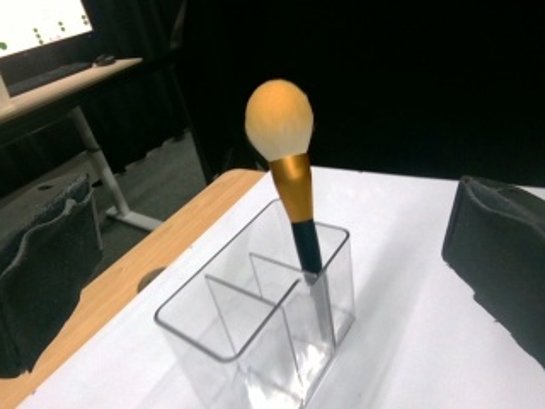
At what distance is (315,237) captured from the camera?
0.856ft

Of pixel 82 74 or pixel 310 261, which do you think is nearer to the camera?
pixel 310 261

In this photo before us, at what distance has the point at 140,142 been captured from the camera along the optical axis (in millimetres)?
2277

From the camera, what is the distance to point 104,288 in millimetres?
406

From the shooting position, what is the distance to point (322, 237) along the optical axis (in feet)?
0.88

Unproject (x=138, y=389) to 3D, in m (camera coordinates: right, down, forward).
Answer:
(-0.103, 0.143, 0.276)

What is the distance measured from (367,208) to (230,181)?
0.23 m

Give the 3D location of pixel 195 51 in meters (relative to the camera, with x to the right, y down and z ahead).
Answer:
(-0.269, -0.529, 1.257)

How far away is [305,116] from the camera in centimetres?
24.5

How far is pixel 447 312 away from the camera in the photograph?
0.955ft

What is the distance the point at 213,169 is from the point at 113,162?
3.364 ft

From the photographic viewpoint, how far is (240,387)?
18.3cm

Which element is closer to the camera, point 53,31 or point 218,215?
point 218,215

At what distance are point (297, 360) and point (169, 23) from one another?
249.5cm

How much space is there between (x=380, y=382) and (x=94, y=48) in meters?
2.18

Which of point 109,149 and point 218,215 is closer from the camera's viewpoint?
point 218,215

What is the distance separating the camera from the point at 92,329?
0.35 m

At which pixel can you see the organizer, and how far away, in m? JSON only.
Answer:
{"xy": [225, 341], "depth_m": 0.240}
